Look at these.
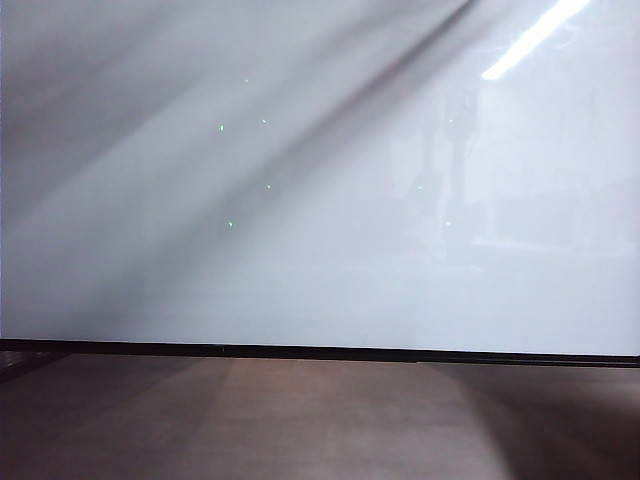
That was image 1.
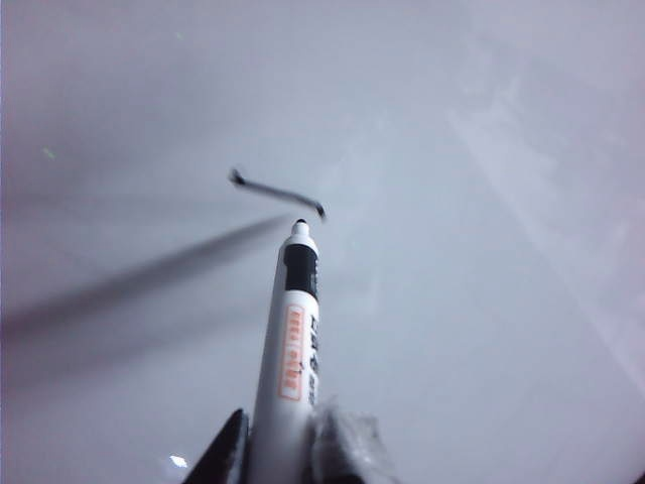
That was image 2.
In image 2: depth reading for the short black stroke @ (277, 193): 0.205 m
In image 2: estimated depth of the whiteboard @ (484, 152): 0.188 m
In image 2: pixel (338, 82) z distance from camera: 0.180 m
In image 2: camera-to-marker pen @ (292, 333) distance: 0.108 m
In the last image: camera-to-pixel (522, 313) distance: 0.221 m
